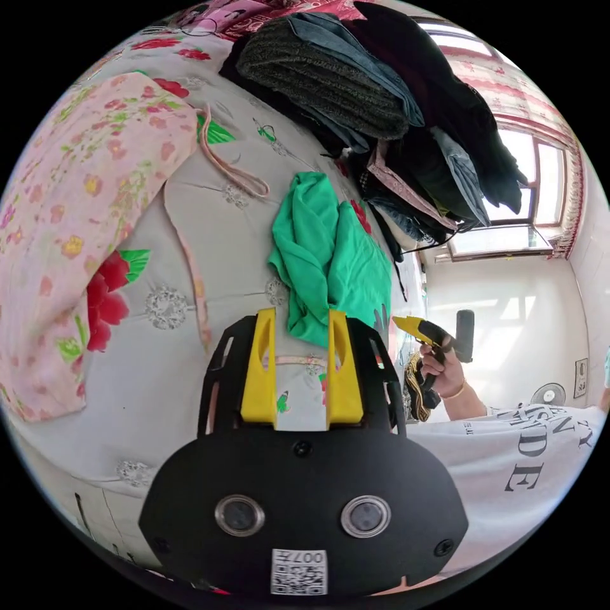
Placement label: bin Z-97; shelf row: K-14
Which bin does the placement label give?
The placement label gives bin Z-97.
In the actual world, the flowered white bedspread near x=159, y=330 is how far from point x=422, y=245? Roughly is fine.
~32 in
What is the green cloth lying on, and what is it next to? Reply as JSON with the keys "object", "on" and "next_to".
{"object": "green cloth", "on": "white flowered cover", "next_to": "pile of dark clothes"}
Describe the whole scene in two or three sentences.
A black and yellow gripper reaches over a white surface printed with red flowers, where a green cloth, a pink floral fabric item and a pile of dark folded clothes are lying. To the right, a person in a white shirt with dark lettering holds a yellow and black device. Behind them are a pale wall and bright windows with patterned curtains.
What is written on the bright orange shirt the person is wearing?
The person's shirt is white, not orange, and it has large dark letters on it, only some of which can be read.
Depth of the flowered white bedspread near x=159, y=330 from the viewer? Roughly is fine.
~4 in
